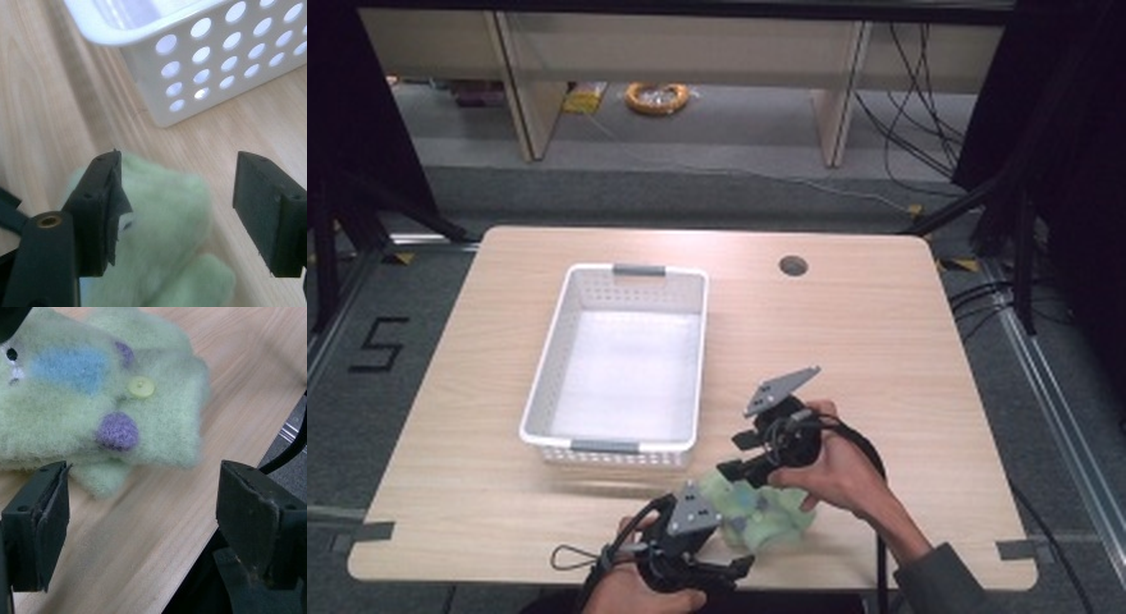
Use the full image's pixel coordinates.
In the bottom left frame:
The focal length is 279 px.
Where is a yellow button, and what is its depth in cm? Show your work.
Pixel: (141, 386)
Edge pixels: (128, 386), (154, 386)
Size in pixels = 154 - 128 = 26 px
True size ≈ 1.2 cm
Depth = focal length · true size / size in pixels = 279 · 1.2 / 26 = 12.9 cm
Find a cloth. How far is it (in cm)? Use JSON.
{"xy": [44, 427], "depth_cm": 11.2}
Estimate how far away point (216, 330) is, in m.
0.211
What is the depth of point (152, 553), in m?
0.123
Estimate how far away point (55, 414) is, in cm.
11.4
